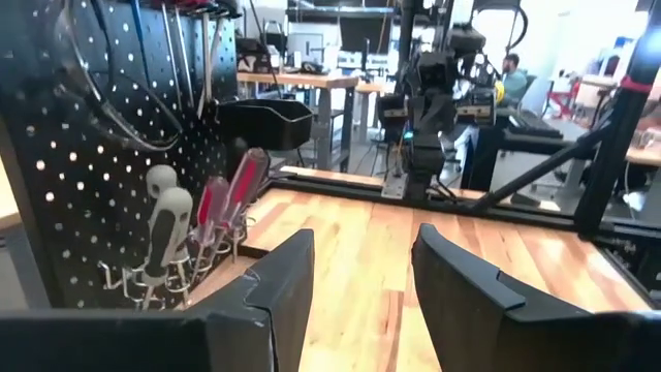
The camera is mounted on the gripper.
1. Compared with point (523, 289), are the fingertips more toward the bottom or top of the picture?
Top
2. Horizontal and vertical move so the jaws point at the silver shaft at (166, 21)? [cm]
Left 18.2 centimetres, then up 10.1 centimetres
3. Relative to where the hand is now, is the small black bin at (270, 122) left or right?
Left
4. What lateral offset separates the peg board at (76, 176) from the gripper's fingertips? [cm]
Left 21.6 centimetres
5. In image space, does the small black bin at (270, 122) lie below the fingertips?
No
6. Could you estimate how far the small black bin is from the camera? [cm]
43.4 centimetres
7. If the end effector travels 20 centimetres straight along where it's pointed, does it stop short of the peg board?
No
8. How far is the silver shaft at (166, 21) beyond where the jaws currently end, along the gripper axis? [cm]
28.1 centimetres
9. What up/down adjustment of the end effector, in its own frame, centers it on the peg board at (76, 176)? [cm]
Down 2.5 centimetres
